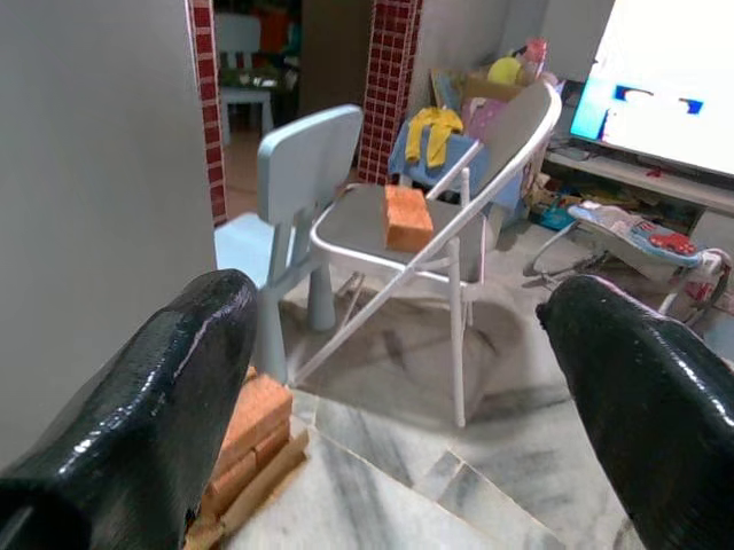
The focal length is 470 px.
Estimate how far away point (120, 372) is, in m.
0.063
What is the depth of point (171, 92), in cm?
54.8
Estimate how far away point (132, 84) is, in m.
0.502
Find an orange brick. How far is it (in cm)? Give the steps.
Pixel: (408, 226)
Edges: (384, 218), (430, 218)
Size in the image = 430 - 384 = 46 px
Physical size: about 9.7 cm
Depth = focal length * physical size / size in the image = 470 * 9.7 / 46 = 99.1 cm
